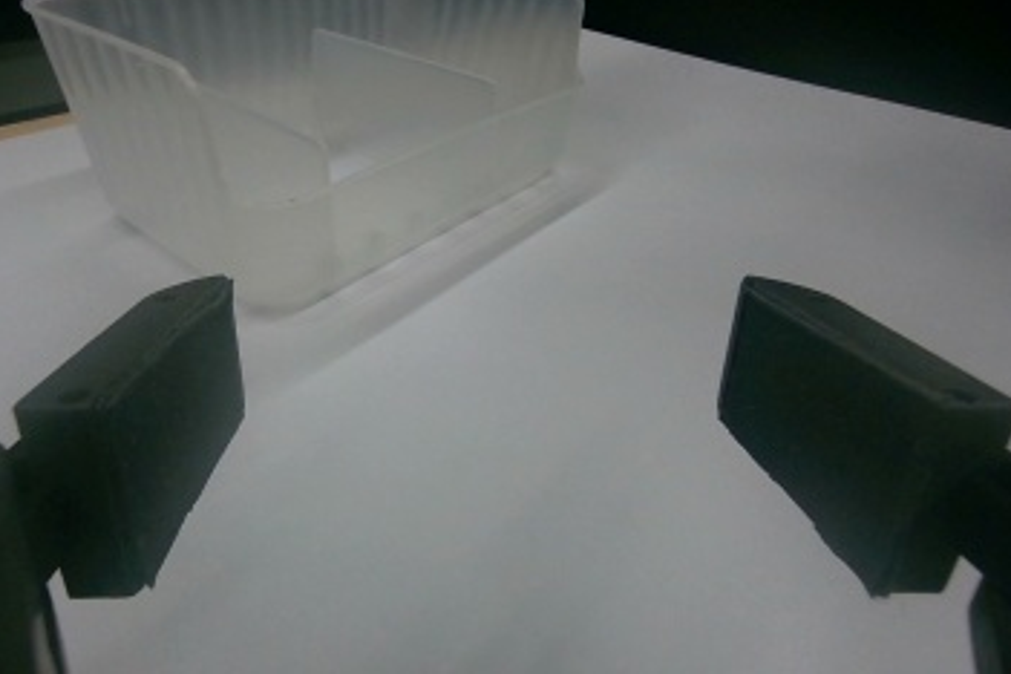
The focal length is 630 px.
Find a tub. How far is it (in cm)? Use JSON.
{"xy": [309, 142], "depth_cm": 24.3}
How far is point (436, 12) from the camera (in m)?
0.382
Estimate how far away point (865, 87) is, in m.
0.607
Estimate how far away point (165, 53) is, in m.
0.289
